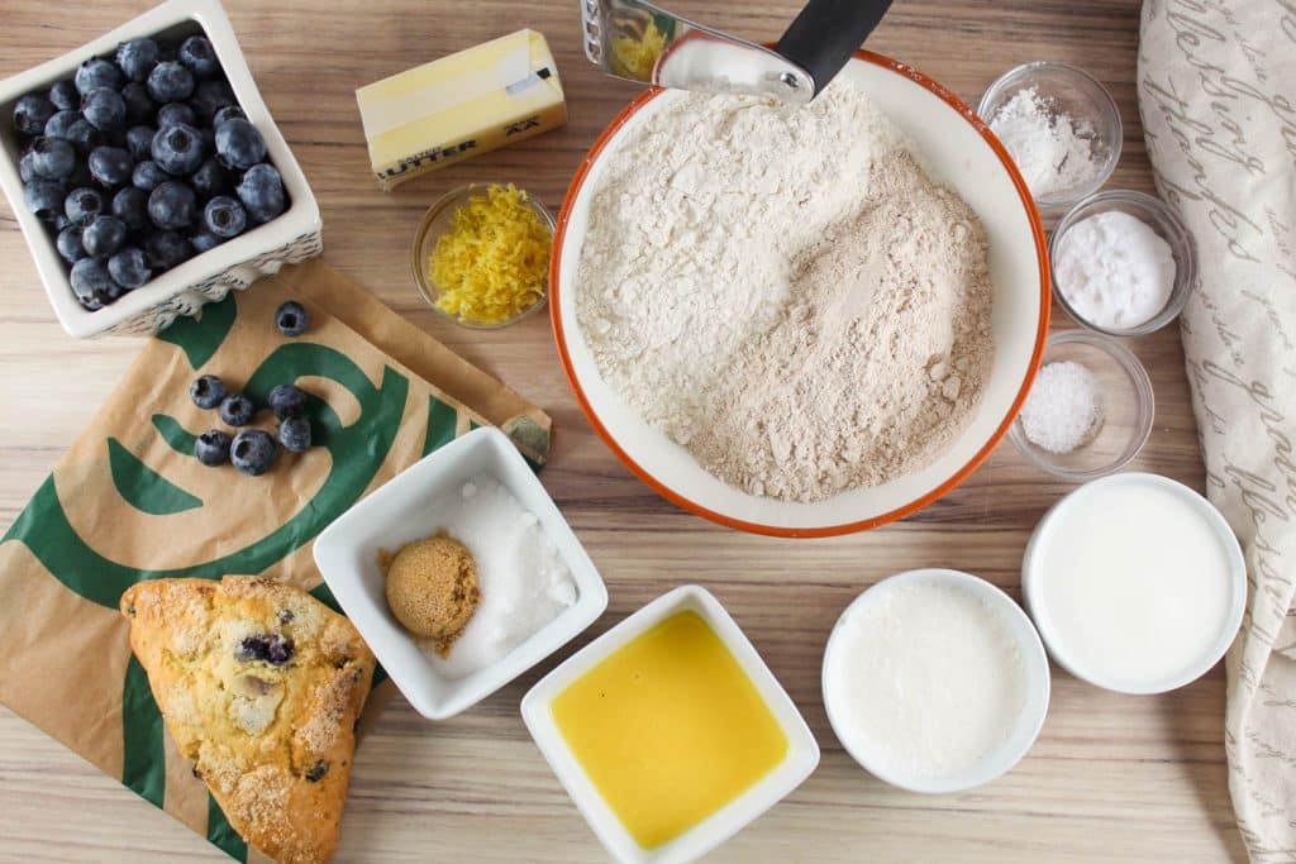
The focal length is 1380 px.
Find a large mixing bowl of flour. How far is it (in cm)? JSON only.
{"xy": [1009, 316], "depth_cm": 53.1}
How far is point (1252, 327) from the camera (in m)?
0.561
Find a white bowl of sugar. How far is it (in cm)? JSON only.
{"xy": [934, 681], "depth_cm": 56.3}
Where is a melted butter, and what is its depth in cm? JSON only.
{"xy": [670, 728], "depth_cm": 55.6}
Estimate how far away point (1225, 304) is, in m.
0.566
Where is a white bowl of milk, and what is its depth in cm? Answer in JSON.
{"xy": [1135, 585], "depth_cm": 56.6}
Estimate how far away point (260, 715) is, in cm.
53.8
